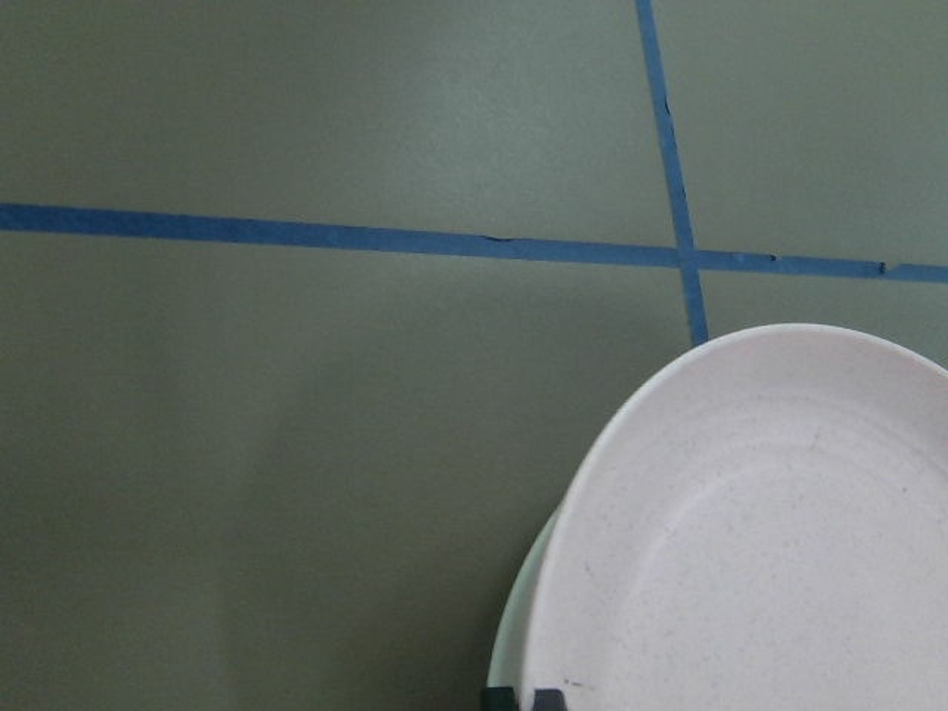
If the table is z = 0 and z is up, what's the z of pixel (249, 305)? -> ~0.0 cm
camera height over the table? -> ~25.7 cm
